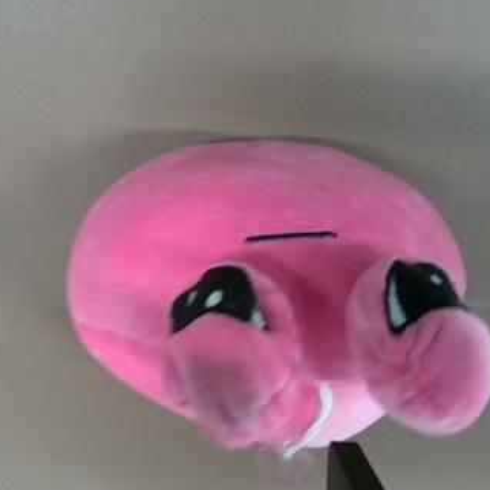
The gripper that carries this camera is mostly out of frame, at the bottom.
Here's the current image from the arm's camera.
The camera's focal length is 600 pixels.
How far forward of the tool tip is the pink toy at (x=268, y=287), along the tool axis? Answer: 57mm forward.
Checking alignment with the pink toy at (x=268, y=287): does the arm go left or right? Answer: The pink toy at (x=268, y=287)? right.
